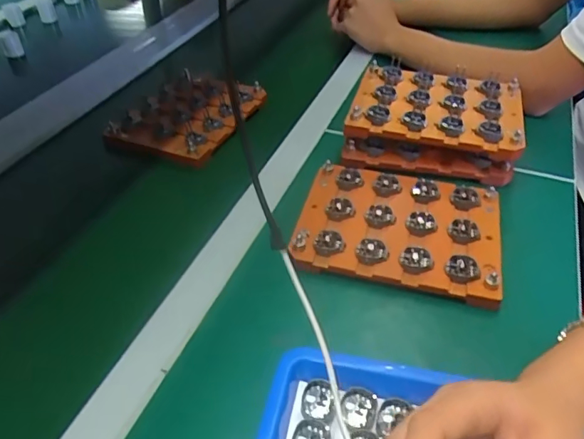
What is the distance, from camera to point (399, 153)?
558mm

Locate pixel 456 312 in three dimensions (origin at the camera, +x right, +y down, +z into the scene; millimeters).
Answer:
(140, 79, 417)

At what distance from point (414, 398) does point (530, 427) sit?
115mm

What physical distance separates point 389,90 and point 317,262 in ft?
0.850

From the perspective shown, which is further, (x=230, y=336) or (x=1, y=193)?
(x=1, y=193)

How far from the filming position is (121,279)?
0.631m

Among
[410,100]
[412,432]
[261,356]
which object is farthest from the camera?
[410,100]

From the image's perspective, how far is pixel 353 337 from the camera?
1.344 feet

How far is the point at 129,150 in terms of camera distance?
61.9 cm

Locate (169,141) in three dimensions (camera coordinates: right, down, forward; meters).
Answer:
(-0.151, -0.096, 0.604)

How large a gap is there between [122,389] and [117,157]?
13.73 inches

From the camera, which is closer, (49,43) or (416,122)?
(416,122)

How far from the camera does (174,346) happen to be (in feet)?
1.299

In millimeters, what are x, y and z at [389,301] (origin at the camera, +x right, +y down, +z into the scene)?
(85, 71, 428)

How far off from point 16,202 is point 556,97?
698 mm

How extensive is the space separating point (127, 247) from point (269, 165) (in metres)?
0.207

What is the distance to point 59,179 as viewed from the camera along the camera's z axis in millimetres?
632

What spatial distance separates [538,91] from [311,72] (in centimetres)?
44.1

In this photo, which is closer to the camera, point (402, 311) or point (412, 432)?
point (412, 432)

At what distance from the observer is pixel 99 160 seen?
2.080ft

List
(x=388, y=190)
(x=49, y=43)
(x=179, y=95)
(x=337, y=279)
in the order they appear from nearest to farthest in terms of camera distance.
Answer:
(x=337, y=279), (x=388, y=190), (x=179, y=95), (x=49, y=43)

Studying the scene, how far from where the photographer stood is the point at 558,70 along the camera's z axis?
607mm

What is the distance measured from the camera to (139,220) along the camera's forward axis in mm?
604
